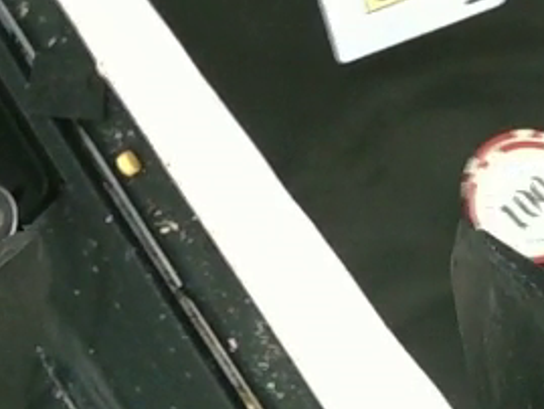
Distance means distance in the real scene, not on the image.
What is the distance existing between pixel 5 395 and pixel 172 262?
0.19 meters

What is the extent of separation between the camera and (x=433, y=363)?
0.908 ft

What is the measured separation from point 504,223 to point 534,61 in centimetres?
5.6

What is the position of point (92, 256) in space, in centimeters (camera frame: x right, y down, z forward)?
(-7.6, 2.1, 33.8)

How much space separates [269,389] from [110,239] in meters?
0.09

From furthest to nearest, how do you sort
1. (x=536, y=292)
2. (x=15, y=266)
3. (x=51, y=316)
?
(x=51, y=316)
(x=15, y=266)
(x=536, y=292)

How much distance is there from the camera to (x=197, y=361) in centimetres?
31.7

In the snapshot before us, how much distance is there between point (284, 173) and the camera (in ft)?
0.99

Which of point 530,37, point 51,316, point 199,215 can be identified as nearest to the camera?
point 530,37

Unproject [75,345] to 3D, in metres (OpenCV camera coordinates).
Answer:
(-0.082, 0.058, 0.338)

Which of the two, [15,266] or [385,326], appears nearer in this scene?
[15,266]

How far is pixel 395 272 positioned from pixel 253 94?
87 mm

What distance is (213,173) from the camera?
0.31 metres

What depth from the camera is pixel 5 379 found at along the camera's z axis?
5.17 inches

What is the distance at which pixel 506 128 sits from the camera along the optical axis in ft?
0.88

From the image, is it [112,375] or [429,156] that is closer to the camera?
[429,156]

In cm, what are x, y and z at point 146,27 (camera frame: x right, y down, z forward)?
(-5.2, -7.4, 32.6)

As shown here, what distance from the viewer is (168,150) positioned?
32.1 cm

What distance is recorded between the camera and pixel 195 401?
31.7 centimetres

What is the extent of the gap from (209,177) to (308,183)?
42 mm

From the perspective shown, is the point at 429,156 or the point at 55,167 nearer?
the point at 429,156

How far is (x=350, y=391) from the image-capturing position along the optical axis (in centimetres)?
28.9

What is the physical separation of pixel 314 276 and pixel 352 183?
0.122ft
